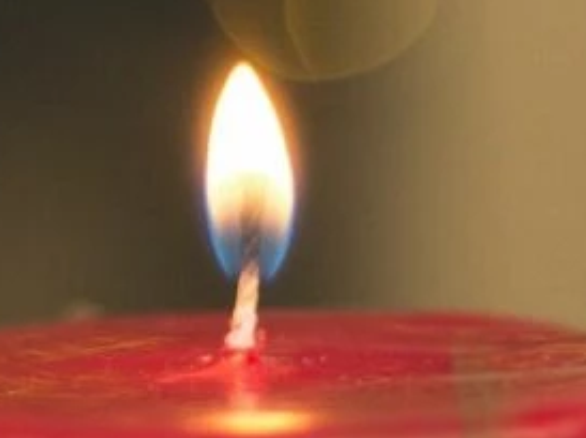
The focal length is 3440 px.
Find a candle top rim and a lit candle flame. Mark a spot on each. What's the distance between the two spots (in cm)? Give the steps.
Candle top rim: at (234, 387), depth ≈ 27.5 cm
Lit candle flame: at (249, 195), depth ≈ 31.4 cm
Difference in the image plane ≈ 1.6 cm
Depth difference = 31.4 - 27.5 = 3.9 cm
Straight-line distance = √(difference in the image plane² + depth difference²) = √(1.6² + 3.9²) = 4.2 cm
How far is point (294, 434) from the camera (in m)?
0.256
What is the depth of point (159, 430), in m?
0.259
